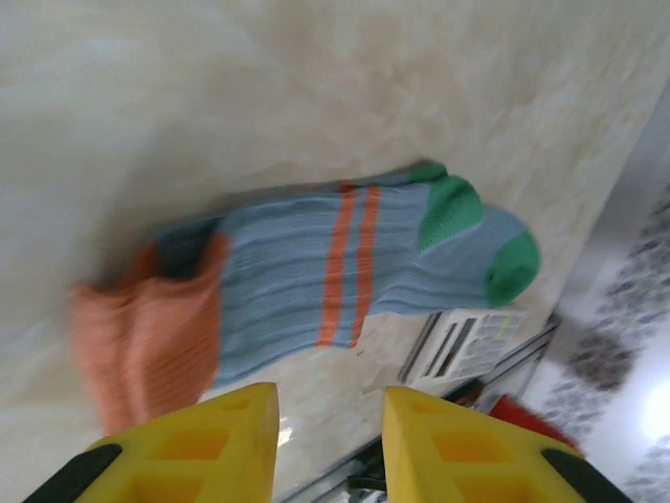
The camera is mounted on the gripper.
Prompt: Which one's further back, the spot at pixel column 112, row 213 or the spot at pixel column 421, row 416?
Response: the spot at pixel column 112, row 213

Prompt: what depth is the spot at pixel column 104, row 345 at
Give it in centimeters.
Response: around 14 centimeters

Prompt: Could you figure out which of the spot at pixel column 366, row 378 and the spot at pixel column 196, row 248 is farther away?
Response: the spot at pixel column 366, row 378

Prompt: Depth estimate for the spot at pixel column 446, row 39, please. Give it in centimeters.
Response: around 19 centimeters

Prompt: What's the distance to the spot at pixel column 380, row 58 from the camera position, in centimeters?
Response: around 17 centimeters

